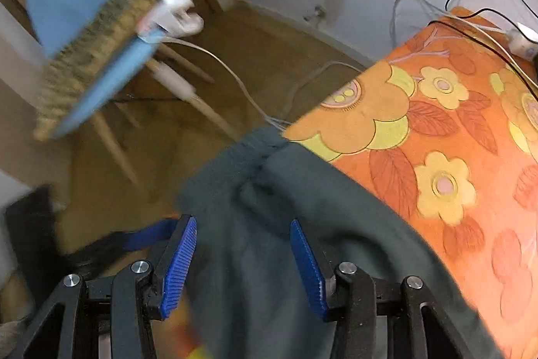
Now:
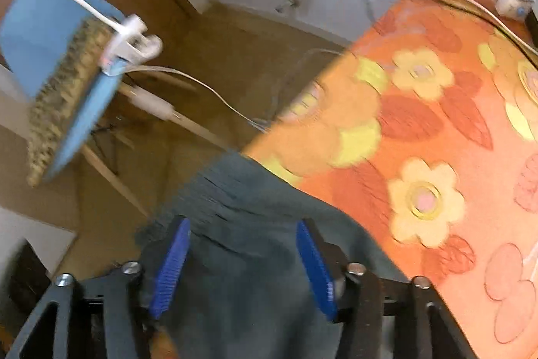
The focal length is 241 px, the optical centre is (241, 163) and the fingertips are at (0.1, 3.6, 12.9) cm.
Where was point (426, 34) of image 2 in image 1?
[448, 57]
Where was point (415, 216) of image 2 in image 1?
[437, 197]
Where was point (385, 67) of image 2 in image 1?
[414, 77]
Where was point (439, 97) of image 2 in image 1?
[457, 108]
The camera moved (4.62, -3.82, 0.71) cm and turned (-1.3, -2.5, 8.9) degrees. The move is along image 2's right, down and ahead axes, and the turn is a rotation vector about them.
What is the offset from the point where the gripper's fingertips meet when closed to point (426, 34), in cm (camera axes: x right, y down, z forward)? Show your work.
Same point in image 1: (448, 57)
Lens distortion: too large to triangulate
Estimated depth ≈ 16.8 cm
Right of the camera ≈ 19.4 cm
Down from the camera ≈ -13.5 cm
From the fingertips = (right, down, depth) - fingertips = (19.4, -13.5, 16.8) - (0.1, 3.6, 12.9) = (19.3, -17.1, 3.9) cm
Between the fingers? no
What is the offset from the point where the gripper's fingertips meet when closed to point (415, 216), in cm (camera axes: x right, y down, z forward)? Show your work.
Same point in image 1: (437, 197)
Lens distortion: too large to triangulate
Estimated depth ≈ 13.2 cm
Right of the camera ≈ 12.1 cm
Down from the camera ≈ 3.7 cm
From the fingertips = (right, down, depth) - fingertips = (12.1, 3.7, 13.2) - (0.1, 3.6, 12.9) = (12.0, 0.1, 0.3) cm
Between the fingers? no
